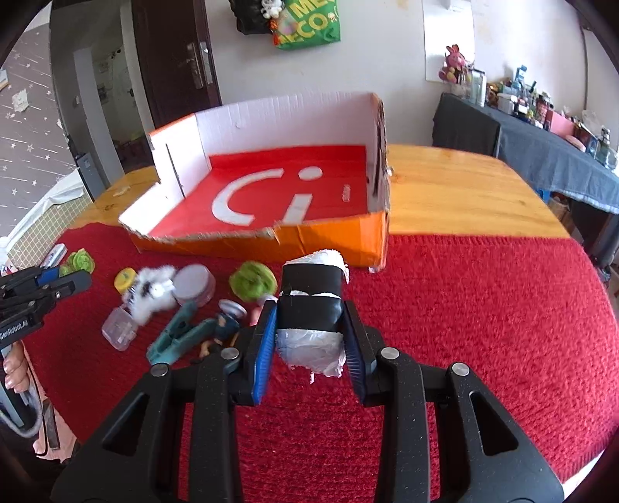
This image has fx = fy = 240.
What's the extra depth of the point at column 131, row 124 beyond the point at column 180, row 94? I need it in inches. Answer: Roughly 83.1 inches.
Range to the point at column 209, row 273? I need it in inches. Answer: Roughly 7.5 inches.
Does the point at column 221, row 293 sit beyond the 10 inches mark from the camera? Answer: no
What depth does the camera see the point at column 224, row 52 at? I need it in inches. Answer: Depth: 39.3 inches.
Between the point at column 257, row 296 and the point at column 330, row 322, what's closest to the camera? Answer: The point at column 330, row 322, I think.
How long would a straight line from the point at column 131, row 124 to the point at column 330, row 322 be? I need it in inches. Answer: It comes to 197.0 inches.
